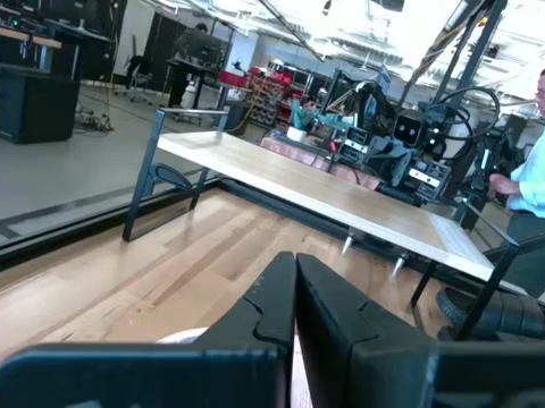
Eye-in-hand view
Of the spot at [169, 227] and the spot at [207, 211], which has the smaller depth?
the spot at [169, 227]
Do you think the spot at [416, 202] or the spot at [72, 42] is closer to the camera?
the spot at [416, 202]
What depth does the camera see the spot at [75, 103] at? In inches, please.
roughly 140.0 inches
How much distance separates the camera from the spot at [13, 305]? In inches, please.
roughly 12.5 inches
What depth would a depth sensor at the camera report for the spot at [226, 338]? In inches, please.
roughly 2.3 inches
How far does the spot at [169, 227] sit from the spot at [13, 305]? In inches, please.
roughly 10.6 inches
